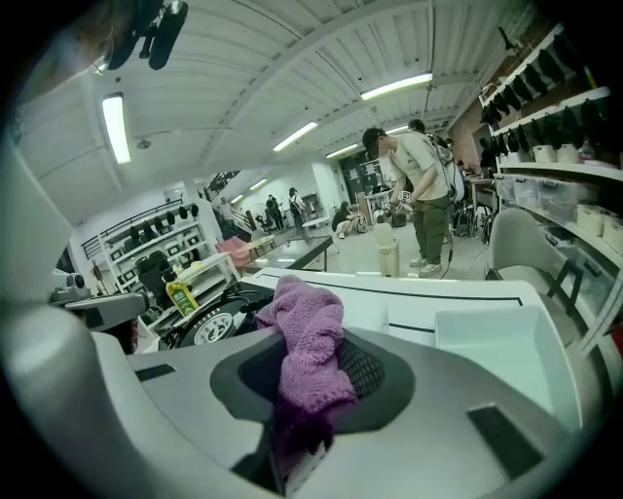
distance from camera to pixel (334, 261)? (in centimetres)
241.5
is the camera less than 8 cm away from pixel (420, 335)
nope
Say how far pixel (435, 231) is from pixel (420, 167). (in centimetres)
59.7
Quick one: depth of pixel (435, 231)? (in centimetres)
114.3
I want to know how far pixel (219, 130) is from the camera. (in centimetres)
182.5
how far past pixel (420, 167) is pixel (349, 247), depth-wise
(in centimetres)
180.8
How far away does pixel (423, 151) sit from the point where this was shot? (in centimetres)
86.9
